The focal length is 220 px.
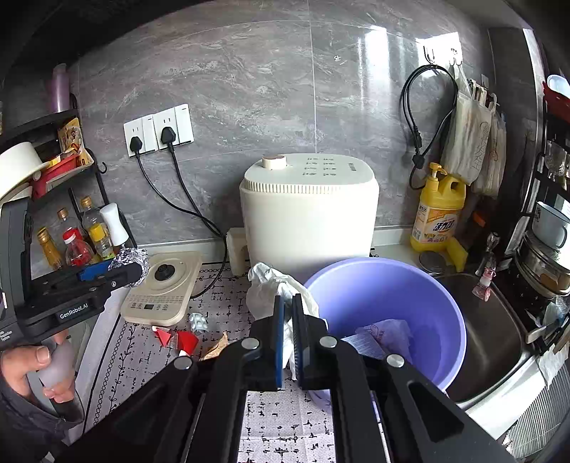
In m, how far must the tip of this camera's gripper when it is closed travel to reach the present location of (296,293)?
0.011

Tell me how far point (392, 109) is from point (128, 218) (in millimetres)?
721

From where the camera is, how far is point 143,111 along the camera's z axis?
1.134ft

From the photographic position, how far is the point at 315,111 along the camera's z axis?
15.34 inches

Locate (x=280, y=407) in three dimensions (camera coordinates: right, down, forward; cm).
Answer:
(-0.6, 24.0, 25.6)

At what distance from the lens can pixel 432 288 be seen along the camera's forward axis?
22.4 centimetres

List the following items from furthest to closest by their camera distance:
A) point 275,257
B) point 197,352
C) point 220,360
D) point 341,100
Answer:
point 341,100 > point 197,352 > point 275,257 > point 220,360

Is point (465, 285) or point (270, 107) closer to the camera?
point (270, 107)

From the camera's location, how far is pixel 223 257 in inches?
21.69

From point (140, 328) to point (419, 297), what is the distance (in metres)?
0.516

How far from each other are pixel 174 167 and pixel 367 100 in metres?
0.454

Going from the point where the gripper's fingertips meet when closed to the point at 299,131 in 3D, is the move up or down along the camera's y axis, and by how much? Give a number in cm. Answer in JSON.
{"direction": "up", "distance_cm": 27.2}

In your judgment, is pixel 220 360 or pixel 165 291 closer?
pixel 220 360

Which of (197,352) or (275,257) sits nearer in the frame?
(275,257)

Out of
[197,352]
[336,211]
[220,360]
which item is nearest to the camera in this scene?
[220,360]

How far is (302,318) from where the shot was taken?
96mm

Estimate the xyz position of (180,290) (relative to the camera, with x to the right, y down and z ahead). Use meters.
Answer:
(-0.224, 0.099, 0.428)

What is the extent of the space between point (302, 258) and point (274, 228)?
57 mm

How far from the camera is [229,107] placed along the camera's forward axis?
0.373 meters

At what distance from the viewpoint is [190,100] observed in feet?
1.160

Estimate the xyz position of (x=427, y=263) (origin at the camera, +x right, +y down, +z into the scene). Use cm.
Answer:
(36.6, 4.8, 47.5)

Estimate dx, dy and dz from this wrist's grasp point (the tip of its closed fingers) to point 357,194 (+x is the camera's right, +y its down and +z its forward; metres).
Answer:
(0.086, -0.097, 0.120)

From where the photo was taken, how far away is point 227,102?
0.367 metres

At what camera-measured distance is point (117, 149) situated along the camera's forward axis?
383mm

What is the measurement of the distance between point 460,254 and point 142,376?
0.770 m

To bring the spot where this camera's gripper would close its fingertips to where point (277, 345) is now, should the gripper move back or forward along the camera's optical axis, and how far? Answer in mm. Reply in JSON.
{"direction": "back", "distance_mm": 50}

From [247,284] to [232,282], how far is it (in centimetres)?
3.8
